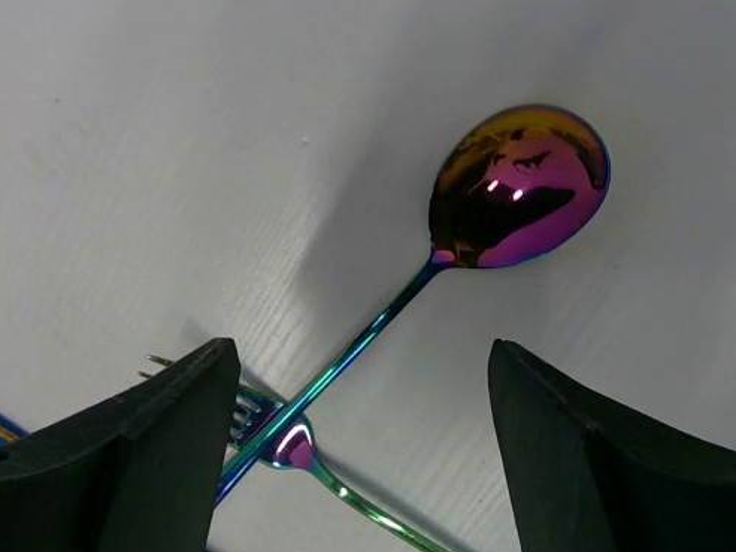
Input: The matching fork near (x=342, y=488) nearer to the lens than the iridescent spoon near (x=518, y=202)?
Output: no
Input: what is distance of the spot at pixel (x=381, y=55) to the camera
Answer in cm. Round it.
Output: about 17 cm
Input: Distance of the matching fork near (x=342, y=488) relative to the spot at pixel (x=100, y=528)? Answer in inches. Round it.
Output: about 5 in
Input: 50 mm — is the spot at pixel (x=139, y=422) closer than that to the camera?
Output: no
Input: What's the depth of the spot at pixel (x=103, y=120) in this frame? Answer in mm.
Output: about 184 mm
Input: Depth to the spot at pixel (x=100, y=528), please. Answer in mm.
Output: about 74 mm
